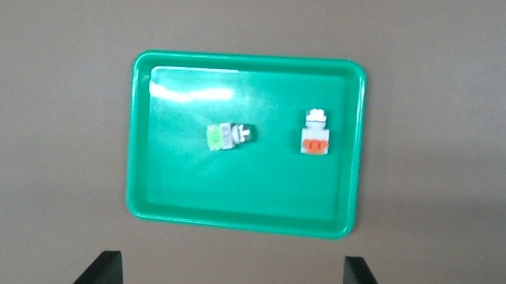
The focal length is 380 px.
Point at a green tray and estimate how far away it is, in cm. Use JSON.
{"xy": [261, 184], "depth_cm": 56.5}
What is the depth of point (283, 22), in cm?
55.0
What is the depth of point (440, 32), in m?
0.527
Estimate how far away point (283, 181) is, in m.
0.561
